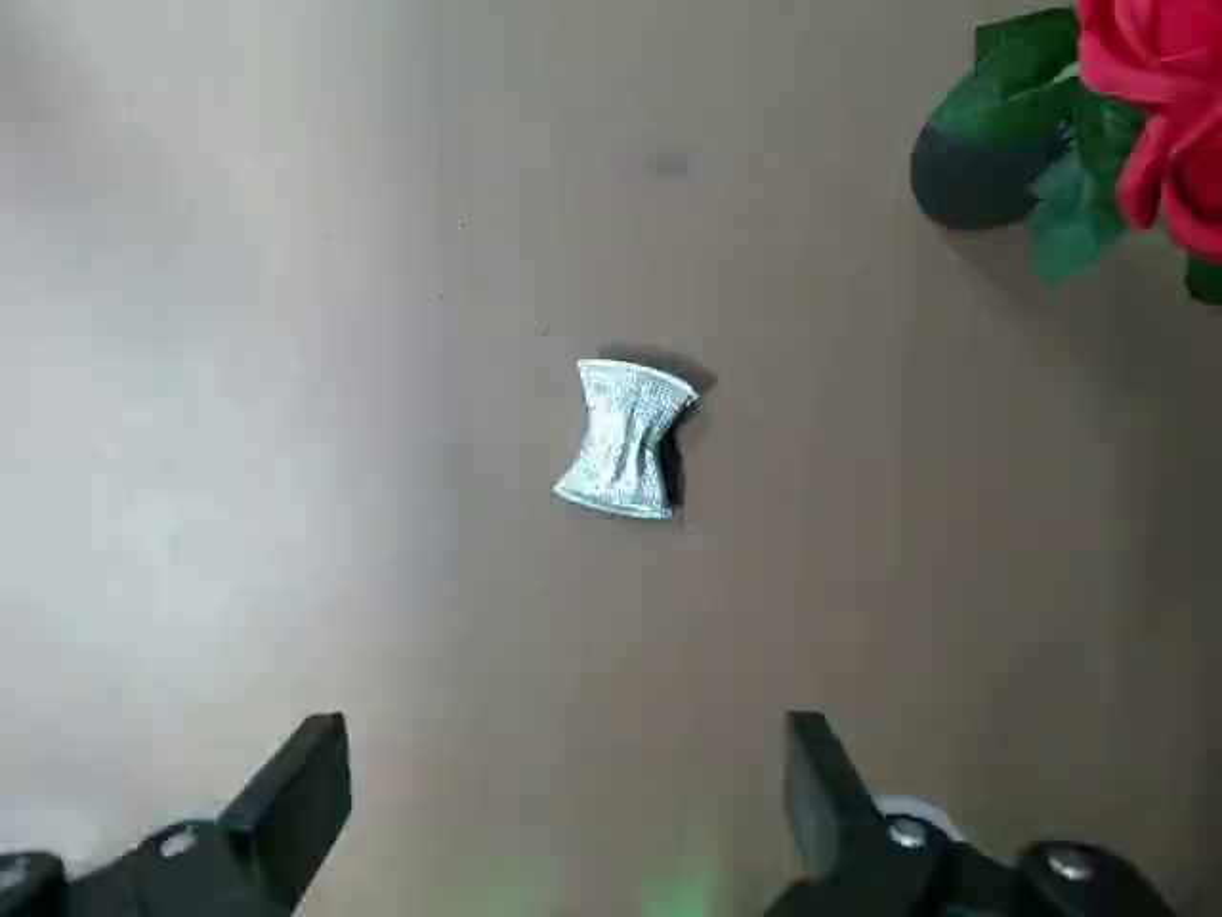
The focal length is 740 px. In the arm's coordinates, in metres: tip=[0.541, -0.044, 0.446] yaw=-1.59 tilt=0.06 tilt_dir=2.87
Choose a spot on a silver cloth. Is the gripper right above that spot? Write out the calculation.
Silver cloth: pixel (634, 402)
Where the gripper would land: (612, 440)
Offset right in the image ≈ 0.018 m
Offset up in the image ≈ 0.029 m
Image right, in the arm's axes = (cos(yaw), sin(yaw)) = (cos(-1.59), sin(-1.59)) = (-0.019, -1.000)
Image up, in the arm's axes = (-sin(yaw), cos(yaw)) = (1.000, -0.019)
Move = offset right × image right + offset up × image up = 0.018 × (-0.019, -1.000) + 0.029 × (1.000, -0.019) = (0.029, -0.019) m
Target = tip + move = (0.541, -0.044) + (0.029, -0.019) = (0.570, -0.063) m
Distance to move = √(0.029² + (-0.019)²) = 0.035 m
Lined up (within 0.02 m)? 0.035 ≥ 0.02, so no
